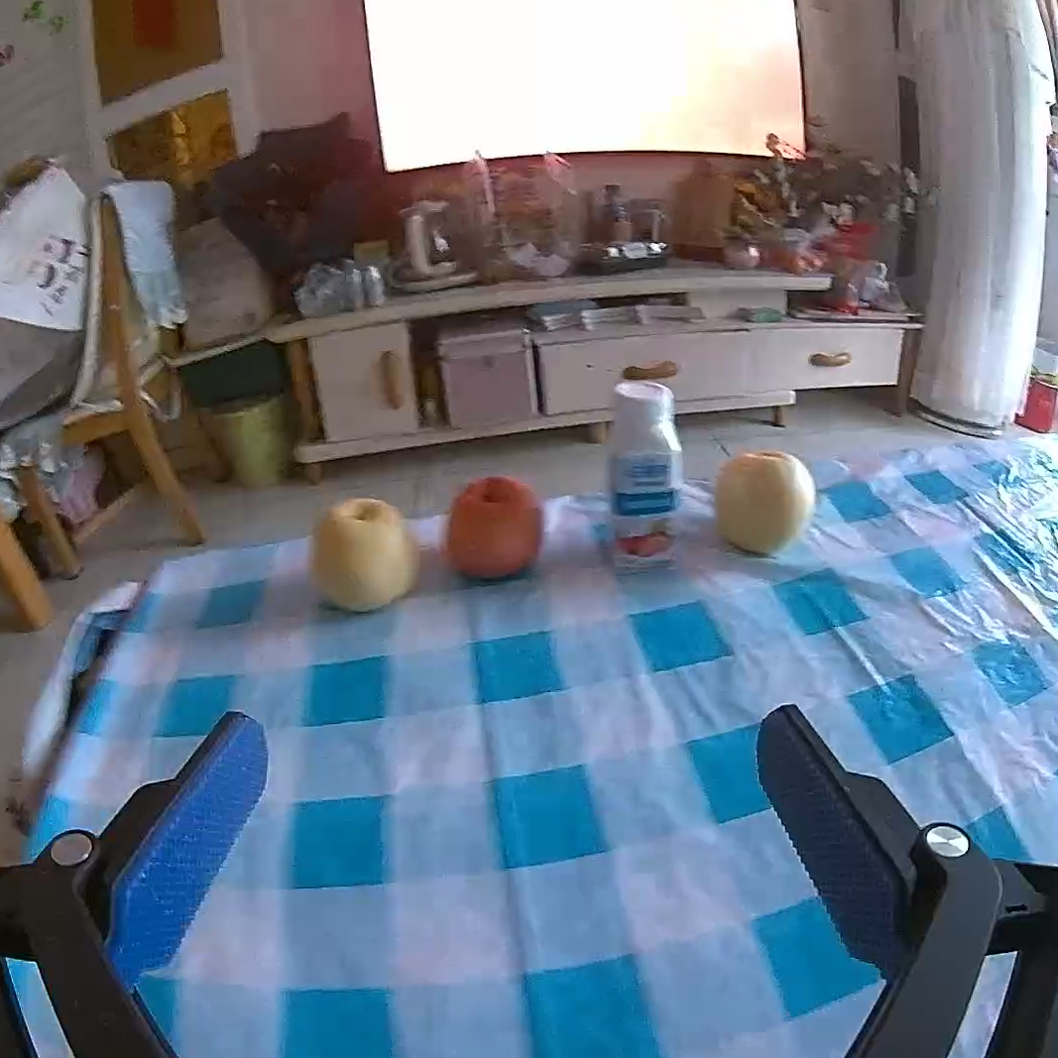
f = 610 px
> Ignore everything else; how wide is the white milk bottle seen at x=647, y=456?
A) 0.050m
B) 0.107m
A
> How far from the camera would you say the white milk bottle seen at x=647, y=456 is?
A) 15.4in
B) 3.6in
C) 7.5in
A
